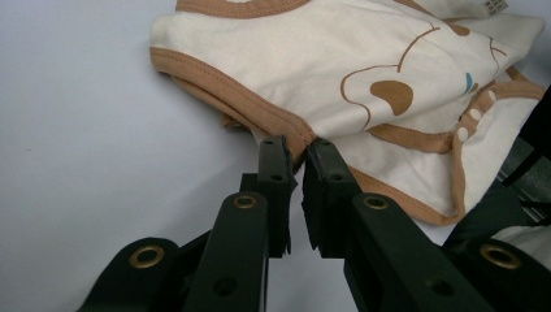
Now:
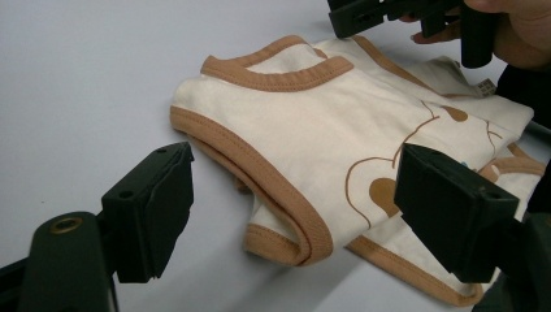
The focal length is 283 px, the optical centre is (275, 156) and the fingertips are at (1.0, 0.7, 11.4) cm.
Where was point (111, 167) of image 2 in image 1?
[92, 112]
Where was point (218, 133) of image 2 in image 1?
[199, 69]
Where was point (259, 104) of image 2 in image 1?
[239, 33]
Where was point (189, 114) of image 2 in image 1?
[167, 52]
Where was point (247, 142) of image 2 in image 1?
[229, 76]
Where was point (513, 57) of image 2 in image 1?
out of view
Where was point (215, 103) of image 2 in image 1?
[192, 38]
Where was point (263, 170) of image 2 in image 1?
[246, 100]
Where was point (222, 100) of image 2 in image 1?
[200, 34]
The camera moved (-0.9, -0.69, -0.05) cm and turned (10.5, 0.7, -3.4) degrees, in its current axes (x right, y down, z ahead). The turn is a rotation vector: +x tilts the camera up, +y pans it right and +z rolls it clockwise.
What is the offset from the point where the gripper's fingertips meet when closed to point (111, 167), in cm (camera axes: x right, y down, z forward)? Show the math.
Match in image 1: (92, 112)
Lens distortion: small
Corrected for the turn = (92, 112) rotated by (-10.5, -0.7, 3.4) degrees = (91, 153)
Parallax in x = 91 − 111 = -20 px
Pixels from centre = 91 − 275 = -184 px
Depth = (focal length × move right − pixels from centre × move ahead) / parallax = (283 × (-0.9) − (-184) × (-0.05)) / (-20) = (-254.7 − 9.2) / (-20) = -263.9 / (-20) = 13.2 cm
Right of the camera = (x − centre x) × depth / focal length = (111 − 275) × 13.2 / 283 = -7.6 cm
Down from the camera = (y − centre y) × depth / focal length = (167 − 156) × 13.2 / 283 = 0.5 cm
From the fingertips = (right, down, depth) − fingertips = (-7.6, 0.5, 13.2) − (1.0, 0.7, 11.4) = (-8.6, -0.2, 1.8) cm
Between the fingers? no
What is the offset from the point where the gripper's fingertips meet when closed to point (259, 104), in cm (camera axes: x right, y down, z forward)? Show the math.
Match in image 1: (239, 33)
Lens distortion: small
Corrected for the turn = (239, 33) rotated by (-10.5, -0.7, 3.4) degrees = (243, 89)
Parallax in x = 243 − 259 = -16 px
Pixels from centre = 243 − 275 = -32 px
Depth = (focal length × move right − pixels from centre × move ahead) / parallax = (283 × (-0.9) − (-32) × (-0.05)) / (-16) = (-254.7 − 1.6) / (-16) = -256.3 / (-16) = 16.0 cm
Right of the camera = (x − centre x) × depth / focal length = (259 − 275) × 16.0 / 283 = -0.9 cm
Down from the camera = (y − centre y) × depth / focal length = (104 − 156) × 16.0 / 283 = -2.9 cm
From the fingertips = (right, down, depth) − fingertips = (-0.9, -2.9, 16.0) − (1.0, 0.7, 11.4) = (-1.9, -3.6, 4.6) cm
Between the fingers? no
